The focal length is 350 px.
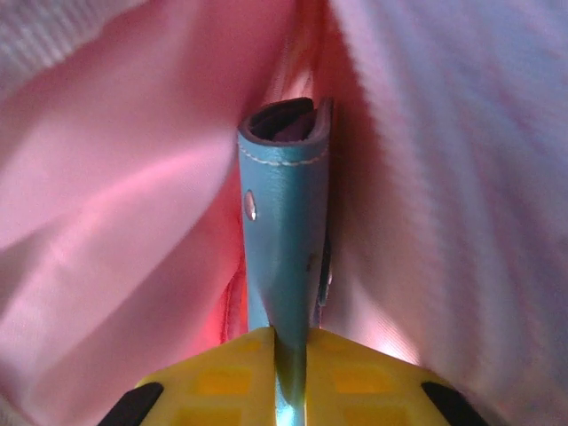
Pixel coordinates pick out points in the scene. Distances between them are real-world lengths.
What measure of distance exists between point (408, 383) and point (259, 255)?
0.126 ft

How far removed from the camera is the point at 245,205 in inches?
2.97

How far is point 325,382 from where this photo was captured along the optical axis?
0.064m

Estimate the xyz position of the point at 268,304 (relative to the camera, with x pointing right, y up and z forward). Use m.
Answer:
(-0.004, -0.021, 0.081)

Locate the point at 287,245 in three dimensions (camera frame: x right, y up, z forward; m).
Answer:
(0.001, -0.006, 0.074)

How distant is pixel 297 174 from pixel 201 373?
0.145 feet

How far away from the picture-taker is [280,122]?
8.1 cm

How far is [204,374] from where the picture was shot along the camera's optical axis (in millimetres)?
70

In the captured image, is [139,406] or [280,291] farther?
[280,291]

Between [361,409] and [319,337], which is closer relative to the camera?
[361,409]

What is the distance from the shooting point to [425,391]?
6.0cm

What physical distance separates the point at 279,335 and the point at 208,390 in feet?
0.072

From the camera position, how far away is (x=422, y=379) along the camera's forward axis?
6.4 cm

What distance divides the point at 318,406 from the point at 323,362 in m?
0.014

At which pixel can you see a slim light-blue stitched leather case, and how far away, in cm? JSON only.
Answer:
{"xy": [282, 223], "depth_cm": 7.2}

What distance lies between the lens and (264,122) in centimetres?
7.8

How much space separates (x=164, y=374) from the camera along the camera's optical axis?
0.066 metres
